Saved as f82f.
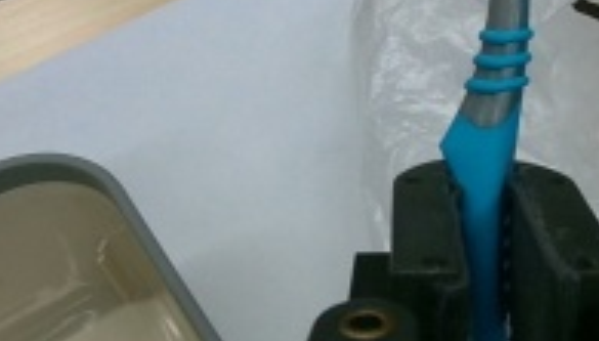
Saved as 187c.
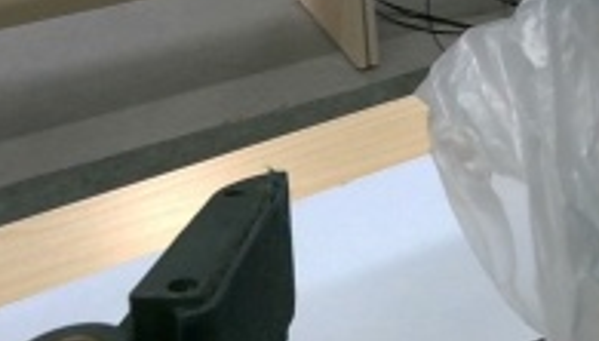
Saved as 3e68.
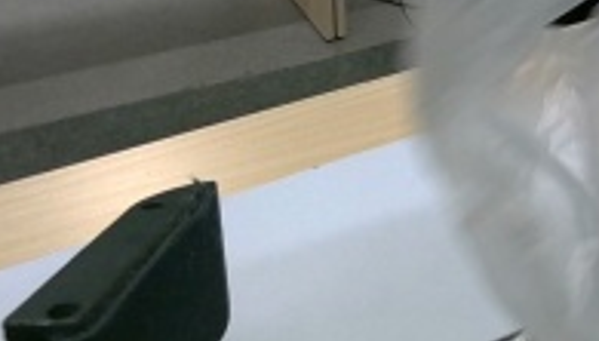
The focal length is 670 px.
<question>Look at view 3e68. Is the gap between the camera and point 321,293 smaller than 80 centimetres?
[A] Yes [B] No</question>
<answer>[A]</answer>
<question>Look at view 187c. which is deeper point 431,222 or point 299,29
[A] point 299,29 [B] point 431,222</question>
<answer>[A]</answer>
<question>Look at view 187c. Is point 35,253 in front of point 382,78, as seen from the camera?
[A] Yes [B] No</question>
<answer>[A]</answer>
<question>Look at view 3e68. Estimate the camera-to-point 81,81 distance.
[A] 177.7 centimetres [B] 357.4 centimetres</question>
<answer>[A]</answer>
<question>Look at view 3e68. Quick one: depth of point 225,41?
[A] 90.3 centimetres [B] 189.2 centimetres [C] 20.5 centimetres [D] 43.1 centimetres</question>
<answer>[B]</answer>
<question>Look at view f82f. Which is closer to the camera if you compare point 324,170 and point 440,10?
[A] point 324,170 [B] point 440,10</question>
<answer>[B]</answer>
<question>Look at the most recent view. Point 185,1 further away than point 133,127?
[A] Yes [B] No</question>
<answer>[A]</answer>
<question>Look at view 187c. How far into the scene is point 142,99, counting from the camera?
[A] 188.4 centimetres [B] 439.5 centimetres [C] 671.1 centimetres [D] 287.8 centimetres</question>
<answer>[A]</answer>
